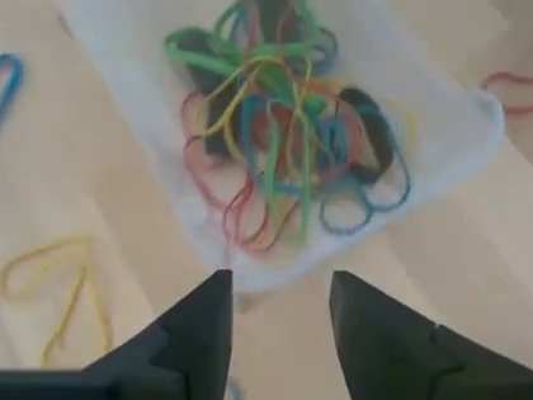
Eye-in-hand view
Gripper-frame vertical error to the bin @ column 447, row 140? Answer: 0.019 m up.
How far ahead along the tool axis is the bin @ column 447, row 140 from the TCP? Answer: Around 0.153 m.
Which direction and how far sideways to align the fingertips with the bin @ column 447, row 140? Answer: 0.110 m right.
